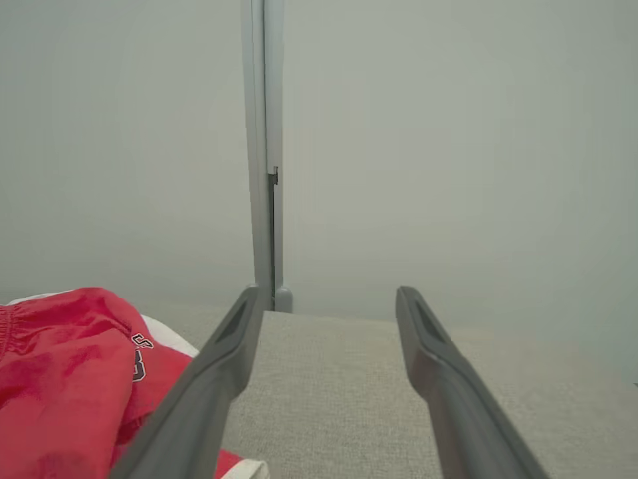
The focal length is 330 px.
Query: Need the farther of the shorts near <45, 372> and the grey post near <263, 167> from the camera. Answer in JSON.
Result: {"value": "grey post"}
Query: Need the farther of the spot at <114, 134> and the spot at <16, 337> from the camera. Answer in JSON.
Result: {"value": "spot at <114, 134>"}
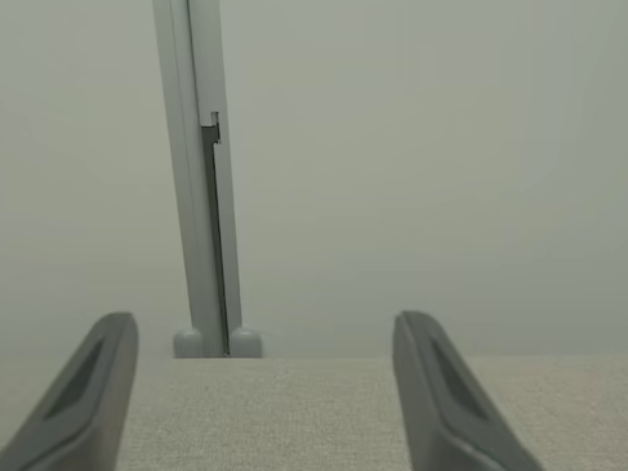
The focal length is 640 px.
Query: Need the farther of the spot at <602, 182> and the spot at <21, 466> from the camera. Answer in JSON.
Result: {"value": "spot at <602, 182>"}
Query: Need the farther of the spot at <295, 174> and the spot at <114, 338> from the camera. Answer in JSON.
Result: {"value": "spot at <295, 174>"}
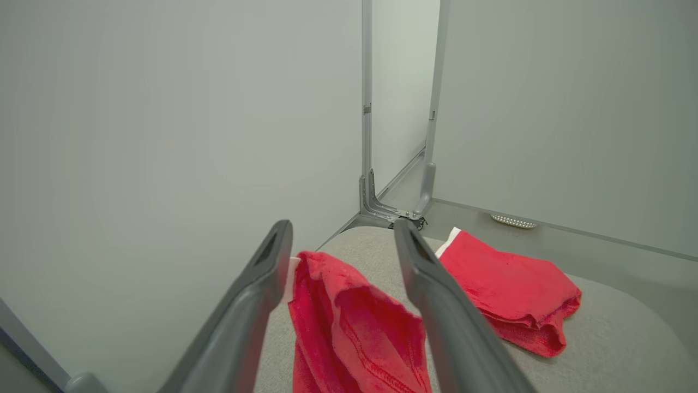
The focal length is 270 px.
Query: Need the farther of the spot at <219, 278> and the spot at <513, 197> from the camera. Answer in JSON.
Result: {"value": "spot at <513, 197>"}
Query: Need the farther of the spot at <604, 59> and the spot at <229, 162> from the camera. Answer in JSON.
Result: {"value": "spot at <604, 59>"}
